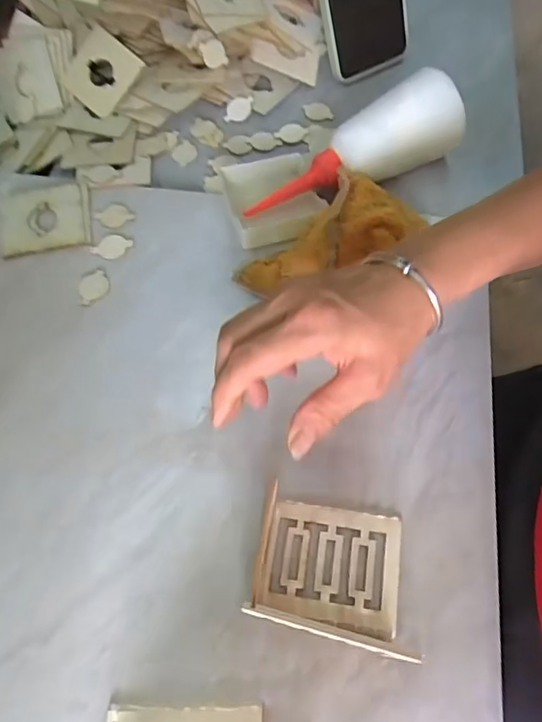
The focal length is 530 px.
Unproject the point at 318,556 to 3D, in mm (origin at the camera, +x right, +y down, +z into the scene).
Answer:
(28, 114, 306)

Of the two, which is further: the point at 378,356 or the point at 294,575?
the point at 294,575

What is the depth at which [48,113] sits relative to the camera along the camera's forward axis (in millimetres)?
511

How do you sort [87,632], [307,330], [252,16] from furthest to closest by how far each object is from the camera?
[252,16]
[87,632]
[307,330]

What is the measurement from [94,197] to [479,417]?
0.342 metres

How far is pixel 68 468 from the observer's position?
1.109ft

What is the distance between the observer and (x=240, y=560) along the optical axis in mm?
310

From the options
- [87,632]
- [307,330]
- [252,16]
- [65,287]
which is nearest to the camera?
[307,330]

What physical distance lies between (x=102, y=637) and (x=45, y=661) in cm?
3.2

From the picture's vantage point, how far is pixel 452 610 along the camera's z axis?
29.2 cm

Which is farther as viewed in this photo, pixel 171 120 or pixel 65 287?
pixel 171 120

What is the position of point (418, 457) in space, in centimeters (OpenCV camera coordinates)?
(9.2, 6.1, 33.1)

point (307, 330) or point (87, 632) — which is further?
point (87, 632)

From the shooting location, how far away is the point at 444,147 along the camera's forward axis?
16.96 inches

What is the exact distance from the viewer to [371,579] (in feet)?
0.982

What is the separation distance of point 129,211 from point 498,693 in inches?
16.17

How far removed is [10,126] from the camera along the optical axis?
51.8 cm

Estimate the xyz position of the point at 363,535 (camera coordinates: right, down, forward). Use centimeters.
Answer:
(5.4, 10.3, 31.0)

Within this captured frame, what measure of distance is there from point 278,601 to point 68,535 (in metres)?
0.130

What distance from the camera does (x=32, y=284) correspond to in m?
0.401

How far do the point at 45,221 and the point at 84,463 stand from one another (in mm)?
208

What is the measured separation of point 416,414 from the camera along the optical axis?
0.342 meters

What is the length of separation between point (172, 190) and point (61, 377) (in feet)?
0.618
